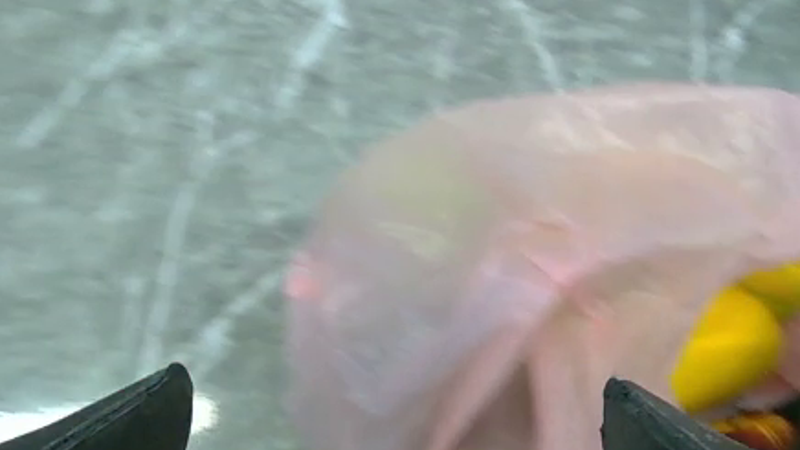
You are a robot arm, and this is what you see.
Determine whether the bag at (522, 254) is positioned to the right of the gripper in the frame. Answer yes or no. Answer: Yes.
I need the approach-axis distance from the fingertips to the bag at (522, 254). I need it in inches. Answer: Roughly 3.2in.
